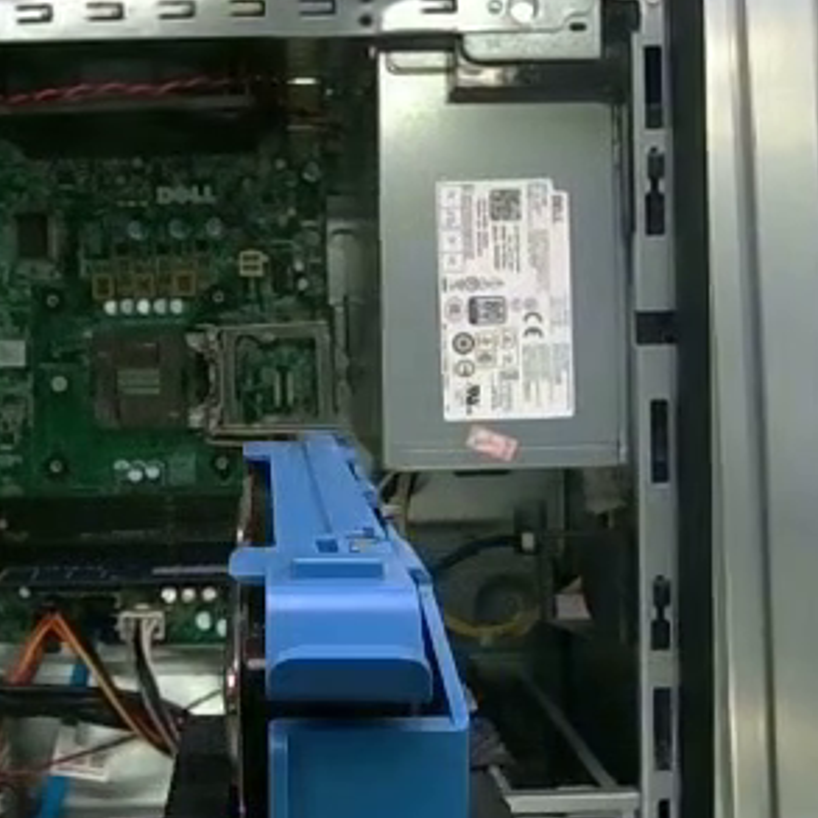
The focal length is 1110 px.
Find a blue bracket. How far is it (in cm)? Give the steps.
Location: (367, 791)
Opposite edges: (275, 712), (461, 694)
Span in pixels = sqrt((461 - 275)^2 + (712 - 694)^2) = 187 px
Physical span ≈ 2.1 cm
Distance from the camera = focal length * physical span / span in pixels = 1110 * 2.1 / 187 = 12.5 cm
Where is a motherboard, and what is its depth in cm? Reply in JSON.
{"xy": [57, 308], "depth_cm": 49.9}
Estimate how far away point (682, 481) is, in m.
0.348
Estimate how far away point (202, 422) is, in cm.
49.7
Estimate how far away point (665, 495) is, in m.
0.350
